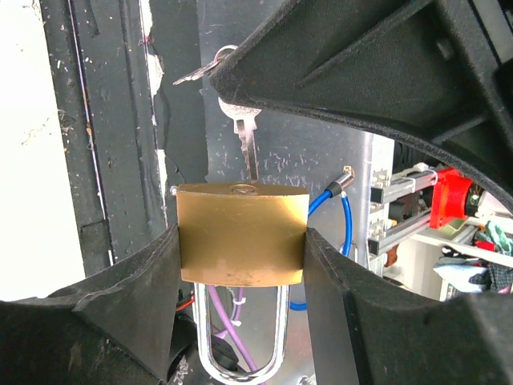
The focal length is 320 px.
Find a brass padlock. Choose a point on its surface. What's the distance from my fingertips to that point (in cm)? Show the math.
Where the fingertips would meet: at (245, 236), depth ~ 14.9 cm
Brass padlock: at (243, 232), depth ~ 13.1 cm
Forward = object depth - fingertip depth = 13.1 - 14.9 = -1.8 cm
Right of the fingertips ~ 0.0 cm
Down from the fingertips ~ -0.4 cm
Distance = sqrt(forward**2 + right**2 + down**2) = sqrt((-1.8)**2 + 0.0**2 + (-0.4)**2) = 1.8 cm
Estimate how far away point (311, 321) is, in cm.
12.0
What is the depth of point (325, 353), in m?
0.095
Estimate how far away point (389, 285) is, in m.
0.081
